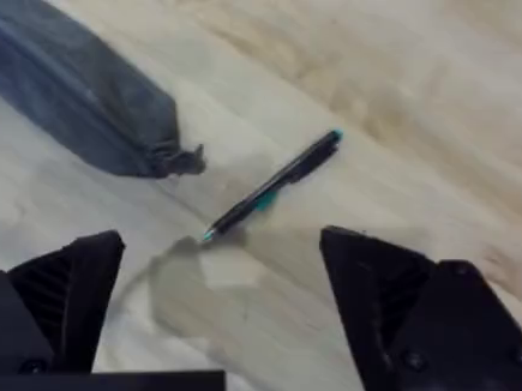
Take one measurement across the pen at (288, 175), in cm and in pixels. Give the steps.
Actual size ≈ 14.0 cm
Endpoints: (205, 241), (342, 134)
Size in the image = √((342 - 205)² + (241 - 134)²) = 174 px
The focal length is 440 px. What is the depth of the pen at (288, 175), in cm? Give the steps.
Depth = focal length · actual size / size in the image = 440 · 14.0 / 174 = 35.4 cm
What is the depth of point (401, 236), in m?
0.357
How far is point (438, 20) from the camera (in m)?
0.365
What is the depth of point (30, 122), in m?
0.364
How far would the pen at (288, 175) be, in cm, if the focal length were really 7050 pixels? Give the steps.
Depth = focal length · actual size / size in the image = 7050 · 14.0 / 174 = 567.2 cm
